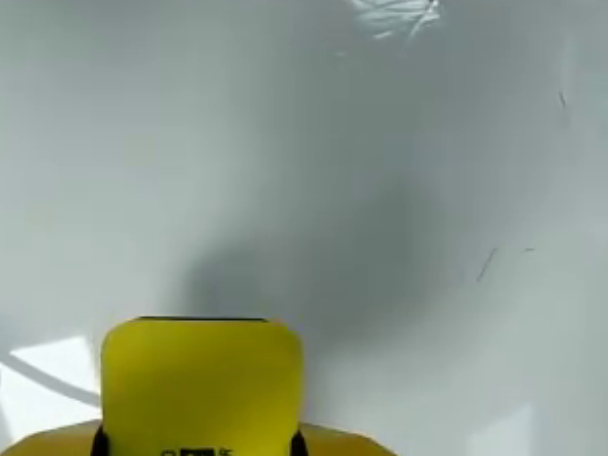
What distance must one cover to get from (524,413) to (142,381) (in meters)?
0.22

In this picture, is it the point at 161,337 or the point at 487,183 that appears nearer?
the point at 161,337

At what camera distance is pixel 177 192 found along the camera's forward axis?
17.1 cm

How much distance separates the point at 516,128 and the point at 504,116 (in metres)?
0.01

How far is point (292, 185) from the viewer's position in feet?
0.60

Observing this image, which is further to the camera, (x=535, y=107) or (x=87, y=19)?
(x=535, y=107)

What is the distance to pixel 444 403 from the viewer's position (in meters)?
0.20

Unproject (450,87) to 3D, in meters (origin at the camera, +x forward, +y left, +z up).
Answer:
(0.211, -0.080, 0.072)

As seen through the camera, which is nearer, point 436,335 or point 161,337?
point 161,337

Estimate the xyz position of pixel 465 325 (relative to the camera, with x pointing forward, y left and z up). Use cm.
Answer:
(20.1, -8.2, -4.6)

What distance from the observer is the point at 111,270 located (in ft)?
0.53

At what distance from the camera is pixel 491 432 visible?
8.00 inches

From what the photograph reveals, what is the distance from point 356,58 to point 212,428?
0.570 feet

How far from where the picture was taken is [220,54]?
0.595 ft

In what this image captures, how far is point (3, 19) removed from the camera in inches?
6.13

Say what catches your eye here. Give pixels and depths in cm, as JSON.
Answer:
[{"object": "yellow eraser", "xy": [200, 440], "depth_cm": 8.5}]

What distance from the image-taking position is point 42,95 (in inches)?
6.26

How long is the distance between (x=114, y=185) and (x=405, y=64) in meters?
0.15
